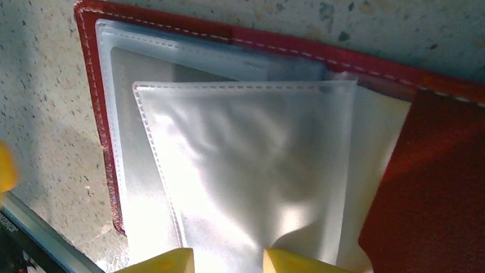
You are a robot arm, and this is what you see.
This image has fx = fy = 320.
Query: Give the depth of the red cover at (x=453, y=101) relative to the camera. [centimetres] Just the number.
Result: 5.6
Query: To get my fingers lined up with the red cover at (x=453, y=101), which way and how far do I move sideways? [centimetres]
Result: right by 3.9
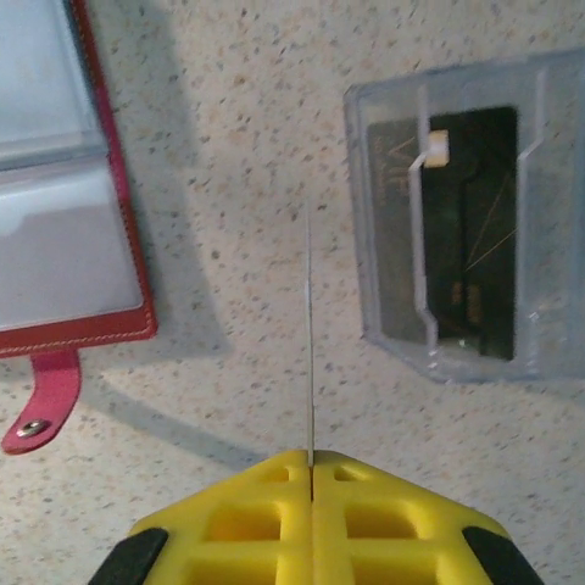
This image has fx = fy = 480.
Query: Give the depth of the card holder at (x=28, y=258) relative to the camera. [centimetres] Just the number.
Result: 18.8
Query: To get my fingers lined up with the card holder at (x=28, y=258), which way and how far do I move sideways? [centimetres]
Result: left by 11.2
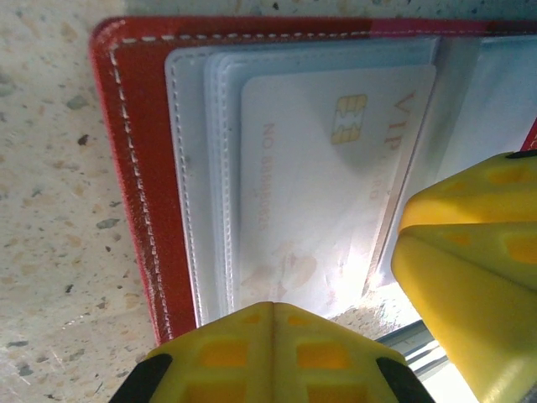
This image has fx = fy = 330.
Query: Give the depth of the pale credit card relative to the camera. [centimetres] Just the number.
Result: 7.9
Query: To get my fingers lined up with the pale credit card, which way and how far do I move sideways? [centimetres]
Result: right by 1.3
